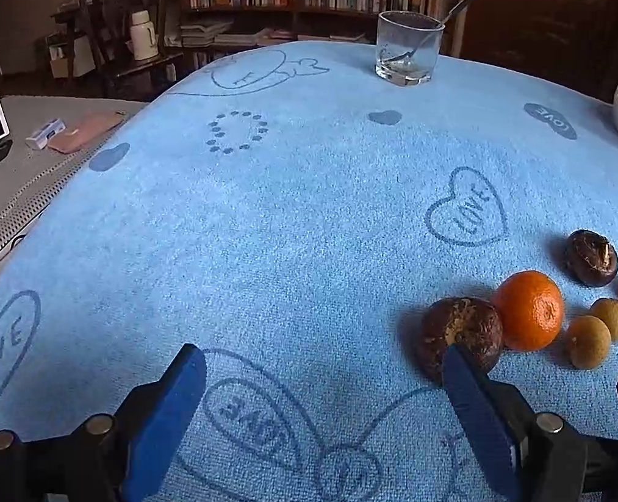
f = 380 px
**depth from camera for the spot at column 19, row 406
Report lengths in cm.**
The depth is 12.9 cm.

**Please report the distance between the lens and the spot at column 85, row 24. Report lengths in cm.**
It's 147.6 cm away.

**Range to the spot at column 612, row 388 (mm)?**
It's 142 mm away.

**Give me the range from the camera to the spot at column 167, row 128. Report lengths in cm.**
Approximately 29.2 cm.

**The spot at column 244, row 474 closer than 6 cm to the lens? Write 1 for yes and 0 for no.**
0

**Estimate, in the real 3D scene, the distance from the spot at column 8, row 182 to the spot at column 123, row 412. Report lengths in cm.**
Best guess: 120.2 cm.

